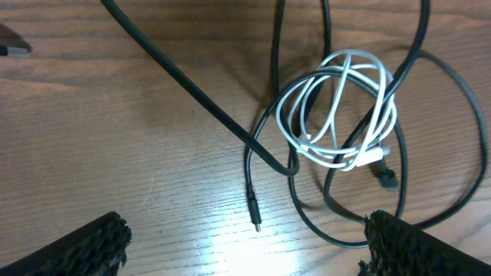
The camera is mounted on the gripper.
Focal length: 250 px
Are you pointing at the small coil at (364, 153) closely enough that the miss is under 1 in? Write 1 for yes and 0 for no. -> 0
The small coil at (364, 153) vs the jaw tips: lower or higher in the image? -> higher
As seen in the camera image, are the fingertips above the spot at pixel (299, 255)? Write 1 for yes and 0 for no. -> 1
